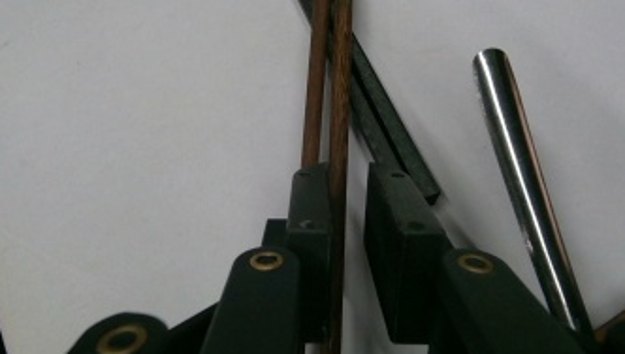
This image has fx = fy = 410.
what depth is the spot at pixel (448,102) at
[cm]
12.9 centimetres.
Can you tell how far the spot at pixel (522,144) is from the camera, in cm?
11.9 centimetres.
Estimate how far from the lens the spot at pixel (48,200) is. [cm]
13.5 centimetres.
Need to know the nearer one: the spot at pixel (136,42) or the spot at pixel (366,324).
The spot at pixel (366,324).
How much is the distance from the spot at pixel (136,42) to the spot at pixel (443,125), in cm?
11.7 centimetres.
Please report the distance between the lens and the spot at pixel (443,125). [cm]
12.6 centimetres.
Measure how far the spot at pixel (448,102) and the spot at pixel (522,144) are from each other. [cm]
2.5 centimetres.
